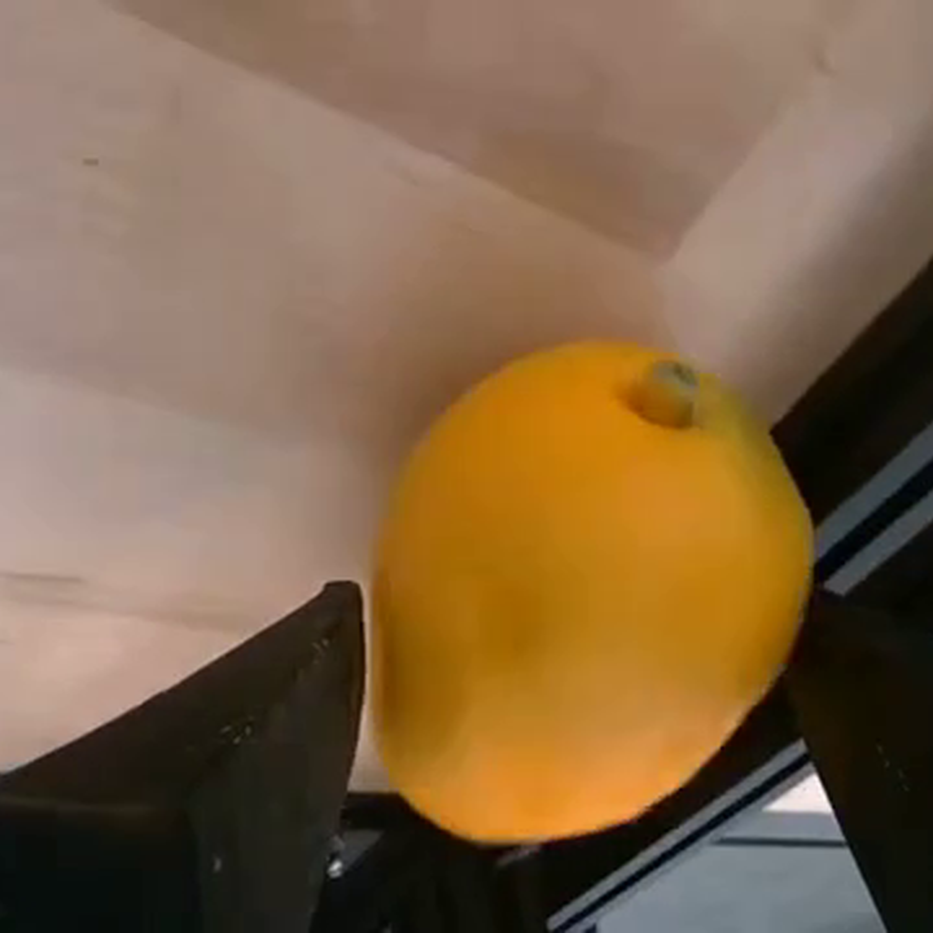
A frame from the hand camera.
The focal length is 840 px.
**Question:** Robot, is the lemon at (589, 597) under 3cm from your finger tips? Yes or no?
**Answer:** Yes

